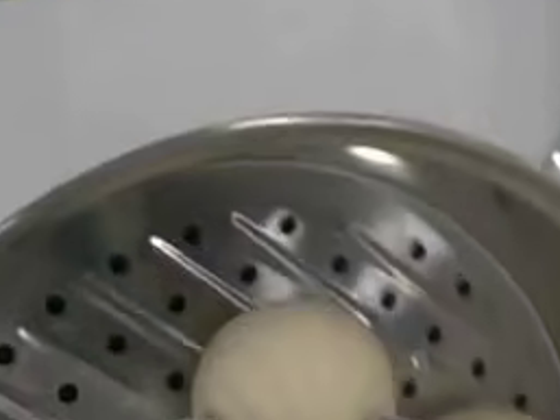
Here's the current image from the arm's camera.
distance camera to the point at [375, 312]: 28 cm
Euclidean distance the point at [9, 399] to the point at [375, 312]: 14 cm
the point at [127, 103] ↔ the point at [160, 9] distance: 6 cm
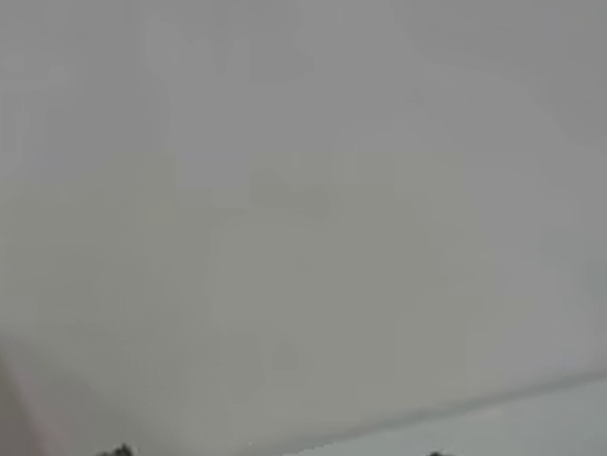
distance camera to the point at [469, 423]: 66 cm
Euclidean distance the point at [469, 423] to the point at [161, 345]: 29 cm
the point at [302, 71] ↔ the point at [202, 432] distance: 36 cm
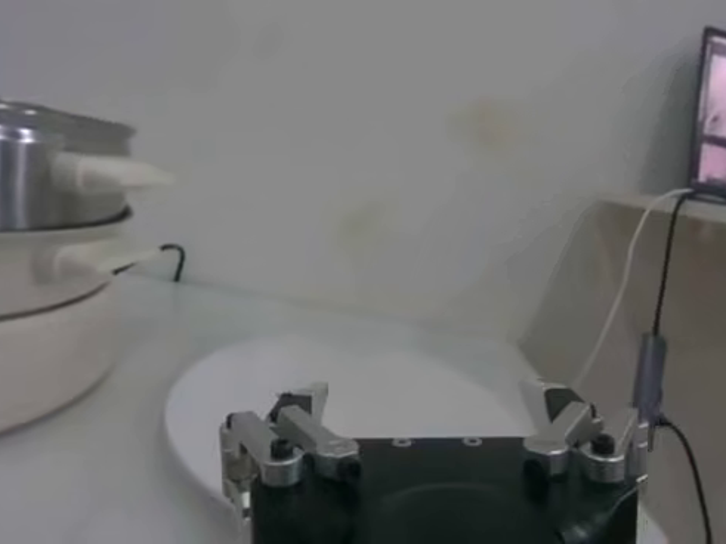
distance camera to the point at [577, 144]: 71 cm
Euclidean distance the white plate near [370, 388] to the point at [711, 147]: 60 cm
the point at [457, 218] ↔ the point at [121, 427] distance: 52 cm
